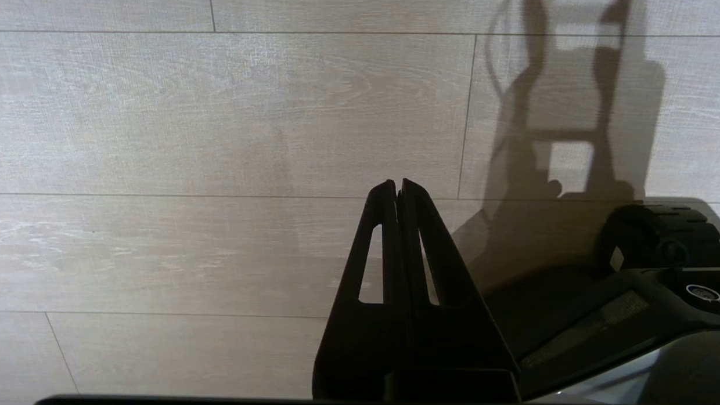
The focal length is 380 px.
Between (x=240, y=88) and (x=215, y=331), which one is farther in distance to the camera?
(x=215, y=331)

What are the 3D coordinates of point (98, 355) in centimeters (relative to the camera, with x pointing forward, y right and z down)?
(62.1, -42.9, 25.3)

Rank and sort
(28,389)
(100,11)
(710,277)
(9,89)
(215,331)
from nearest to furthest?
(710,277)
(100,11)
(9,89)
(215,331)
(28,389)

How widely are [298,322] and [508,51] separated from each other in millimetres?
457

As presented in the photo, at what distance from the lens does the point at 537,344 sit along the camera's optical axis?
33.8cm

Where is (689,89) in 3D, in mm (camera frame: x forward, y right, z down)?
(420, 369, -127)

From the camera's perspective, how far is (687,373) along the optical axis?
27.1cm

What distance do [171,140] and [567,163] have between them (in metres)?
0.482

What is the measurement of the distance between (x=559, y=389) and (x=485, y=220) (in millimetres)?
234

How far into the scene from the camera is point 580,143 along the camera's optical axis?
449 mm

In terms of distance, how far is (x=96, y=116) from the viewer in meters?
0.456

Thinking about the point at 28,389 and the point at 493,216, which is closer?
the point at 493,216

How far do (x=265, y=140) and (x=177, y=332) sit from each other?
35.2 cm

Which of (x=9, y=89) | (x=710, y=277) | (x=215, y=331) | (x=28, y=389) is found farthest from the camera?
(x=28, y=389)

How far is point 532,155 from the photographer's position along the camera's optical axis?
457 millimetres

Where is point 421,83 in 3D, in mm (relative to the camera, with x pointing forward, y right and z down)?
(429, 69, -135)

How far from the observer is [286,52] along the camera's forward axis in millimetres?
420

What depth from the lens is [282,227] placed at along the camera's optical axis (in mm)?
506

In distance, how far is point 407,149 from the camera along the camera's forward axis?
0.459 metres

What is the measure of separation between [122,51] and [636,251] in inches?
24.26

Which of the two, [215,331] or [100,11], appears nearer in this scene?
[100,11]

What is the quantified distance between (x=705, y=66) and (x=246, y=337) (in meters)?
0.682

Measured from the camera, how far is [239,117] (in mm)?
450
